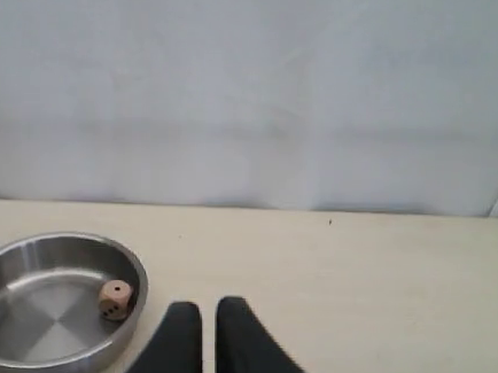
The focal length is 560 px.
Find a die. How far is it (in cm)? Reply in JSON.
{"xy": [114, 295], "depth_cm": 54.3}
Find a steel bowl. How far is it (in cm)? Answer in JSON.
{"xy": [22, 309], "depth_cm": 56.5}
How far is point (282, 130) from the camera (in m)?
0.659
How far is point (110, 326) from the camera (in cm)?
54.8
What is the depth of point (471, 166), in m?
0.674
